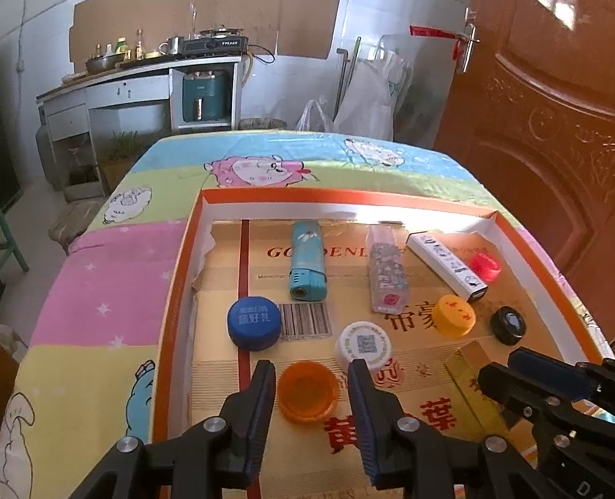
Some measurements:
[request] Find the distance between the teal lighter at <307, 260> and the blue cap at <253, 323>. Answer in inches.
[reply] 2.4 in or so.
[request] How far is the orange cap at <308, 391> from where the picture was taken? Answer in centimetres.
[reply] It's about 13.1 cm away.
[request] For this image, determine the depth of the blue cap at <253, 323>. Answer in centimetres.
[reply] The blue cap at <253, 323> sits about 14.8 cm away.
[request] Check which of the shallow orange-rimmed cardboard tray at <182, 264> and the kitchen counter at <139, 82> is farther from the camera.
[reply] Probably the kitchen counter.
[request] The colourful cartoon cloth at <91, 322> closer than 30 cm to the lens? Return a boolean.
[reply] True
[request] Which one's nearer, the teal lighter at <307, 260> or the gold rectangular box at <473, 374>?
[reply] The gold rectangular box.
